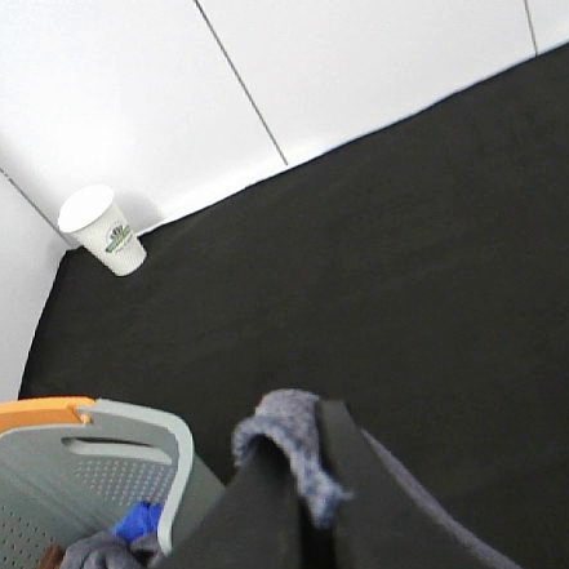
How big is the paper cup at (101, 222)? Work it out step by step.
Real size ≈ 14.1 cm
Edges: (69, 196), (145, 257)
Apparent size = √((145 - 69)² + (257 - 196)²) = 97 px
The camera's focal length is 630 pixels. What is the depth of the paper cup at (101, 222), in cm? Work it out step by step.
Distance from the camera = focal length · real size / apparent size = 630 · 14.1 / 97 = 91.6 cm
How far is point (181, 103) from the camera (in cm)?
95.3
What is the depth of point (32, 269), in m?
0.968
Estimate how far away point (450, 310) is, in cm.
65.0
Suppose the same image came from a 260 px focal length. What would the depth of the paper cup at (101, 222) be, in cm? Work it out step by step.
Distance from the camera = focal length · real size / apparent size = 260 · 14.1 / 97 = 37.8 cm
